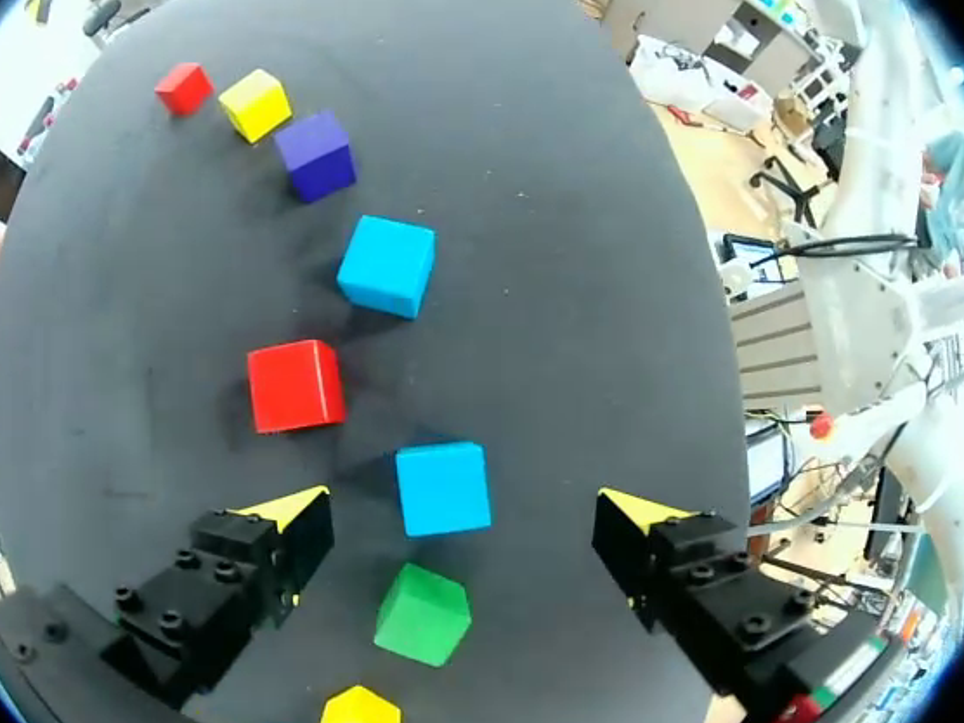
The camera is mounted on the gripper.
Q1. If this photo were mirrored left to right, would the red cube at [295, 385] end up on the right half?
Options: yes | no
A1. yes

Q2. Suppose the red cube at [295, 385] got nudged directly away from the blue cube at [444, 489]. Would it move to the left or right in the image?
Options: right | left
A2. left

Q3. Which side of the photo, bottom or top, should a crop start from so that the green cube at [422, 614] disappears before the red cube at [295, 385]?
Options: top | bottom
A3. bottom

